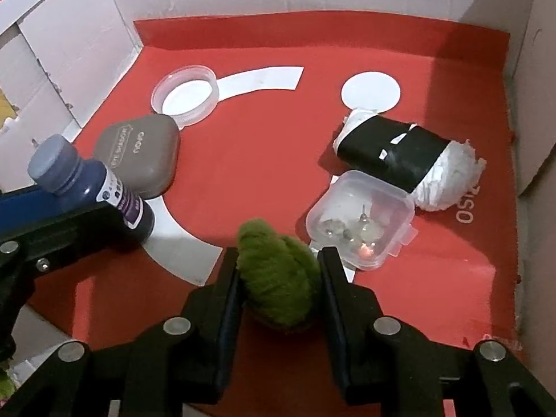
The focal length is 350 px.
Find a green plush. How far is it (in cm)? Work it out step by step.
Pixel: (279, 272)
Opposite edges: (263, 220), (296, 326)
Size in pixels = sqrt((296 - 263)**2 + (326 - 220)**2) = 111 px
Real size ~ 3.4 cm
Distance = focal length * real size / size in pixels = 350 * 3.4 / 111 = 10.7 cm
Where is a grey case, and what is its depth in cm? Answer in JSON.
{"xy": [139, 148], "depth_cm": 16.3}
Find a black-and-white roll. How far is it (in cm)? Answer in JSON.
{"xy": [406, 156], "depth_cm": 13.0}
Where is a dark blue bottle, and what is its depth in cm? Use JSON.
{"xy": [80, 182], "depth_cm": 11.9}
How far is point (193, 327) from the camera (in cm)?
7.6
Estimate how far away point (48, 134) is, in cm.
19.8
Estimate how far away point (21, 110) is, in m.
0.17
